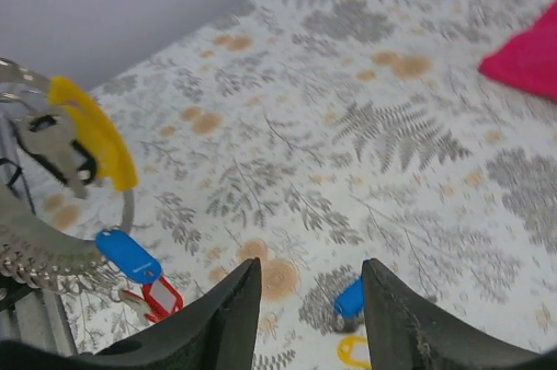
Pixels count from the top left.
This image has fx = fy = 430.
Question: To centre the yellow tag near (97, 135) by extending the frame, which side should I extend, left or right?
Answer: left

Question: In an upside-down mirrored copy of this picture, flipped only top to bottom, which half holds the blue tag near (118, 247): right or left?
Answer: left

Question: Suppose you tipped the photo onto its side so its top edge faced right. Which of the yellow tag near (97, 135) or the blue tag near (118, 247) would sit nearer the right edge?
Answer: the yellow tag

